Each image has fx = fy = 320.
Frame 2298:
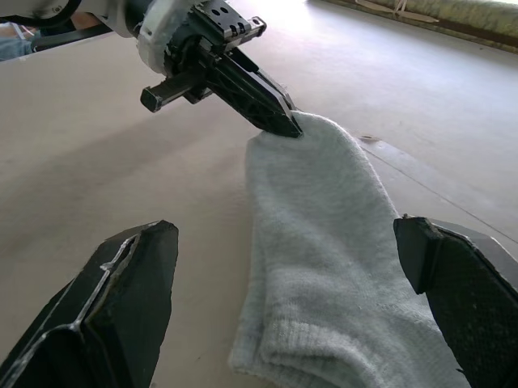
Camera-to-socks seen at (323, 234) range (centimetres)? 16.9 centimetres
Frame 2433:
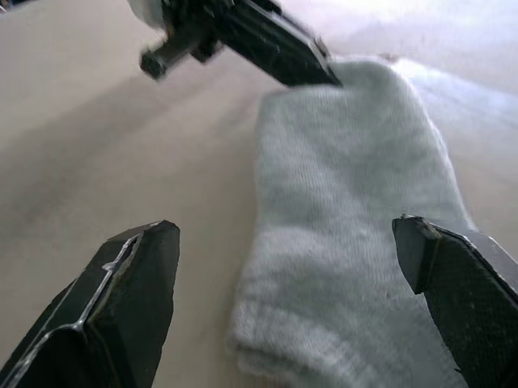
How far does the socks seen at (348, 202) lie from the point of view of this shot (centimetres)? 12.9 centimetres
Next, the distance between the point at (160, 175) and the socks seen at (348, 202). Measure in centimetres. 10.6 centimetres
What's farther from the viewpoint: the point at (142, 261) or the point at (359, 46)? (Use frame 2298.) the point at (359, 46)
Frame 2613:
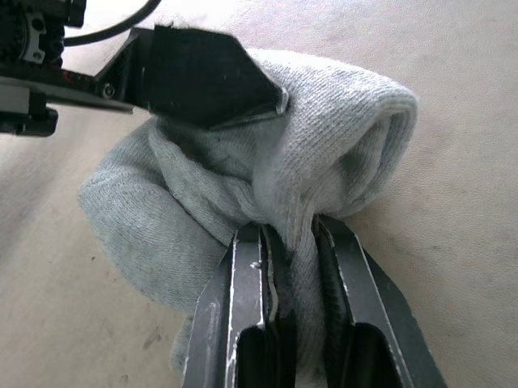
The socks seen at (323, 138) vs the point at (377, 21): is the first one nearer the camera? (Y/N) Y
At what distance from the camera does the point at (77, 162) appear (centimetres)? 18.3 centimetres
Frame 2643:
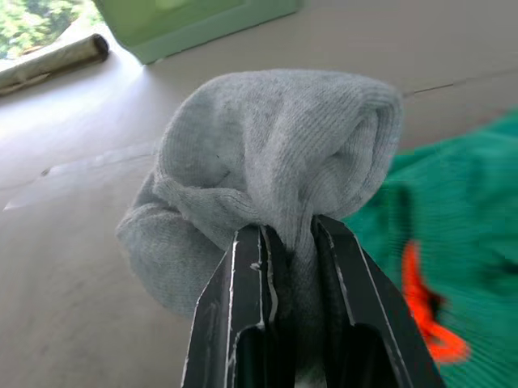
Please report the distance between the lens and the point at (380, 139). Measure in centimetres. 9.7 centimetres
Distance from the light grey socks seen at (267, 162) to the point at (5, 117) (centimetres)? 70.7 centimetres
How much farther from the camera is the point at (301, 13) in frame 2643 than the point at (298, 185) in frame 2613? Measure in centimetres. 33.5 centimetres
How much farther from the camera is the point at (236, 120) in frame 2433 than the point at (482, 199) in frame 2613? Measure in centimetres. 11.1 centimetres
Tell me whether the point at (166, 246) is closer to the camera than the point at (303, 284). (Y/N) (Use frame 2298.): Y
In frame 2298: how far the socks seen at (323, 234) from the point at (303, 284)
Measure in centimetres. 3.4 centimetres
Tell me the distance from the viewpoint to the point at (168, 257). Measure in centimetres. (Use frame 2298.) 9.0 centimetres
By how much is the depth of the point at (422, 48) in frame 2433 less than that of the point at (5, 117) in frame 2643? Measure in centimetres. 37.7 centimetres
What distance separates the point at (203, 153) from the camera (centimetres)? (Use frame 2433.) 18.6 centimetres
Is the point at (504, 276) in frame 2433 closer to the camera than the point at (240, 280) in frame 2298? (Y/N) Y
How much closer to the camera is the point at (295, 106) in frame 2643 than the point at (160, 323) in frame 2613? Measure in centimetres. 2.8 centimetres
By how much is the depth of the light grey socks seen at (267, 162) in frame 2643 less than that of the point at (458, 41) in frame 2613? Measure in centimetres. 2.7 centimetres
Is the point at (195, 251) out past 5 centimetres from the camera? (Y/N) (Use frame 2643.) Y
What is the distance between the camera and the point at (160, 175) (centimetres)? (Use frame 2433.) 17.9 centimetres
